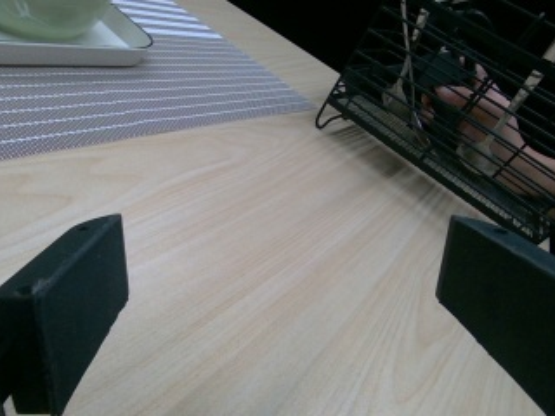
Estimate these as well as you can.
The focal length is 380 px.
Are the camera and the point at column 521, row 170 separated by more than 0.6 m? True or false?
Answer:
False
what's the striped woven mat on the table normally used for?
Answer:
it's normally put under dishes to protect the table while eating.
Of the point at column 439, row 231 and the cutlery near column 398, row 92, which lies nearer to the camera?
Answer:
The point at column 439, row 231
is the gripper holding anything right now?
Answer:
no, nothing, it's open and empty
In the actual world, the cutlery near column 398, row 92 is how far from the point at column 182, row 273?
Answer:
0.290 m
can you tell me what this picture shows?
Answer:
a light wooden table with a black wire rack on its side at the right, a striped grey mat with a white tray and a pale green dish on it at the left, and two dark gripper fingers in front.
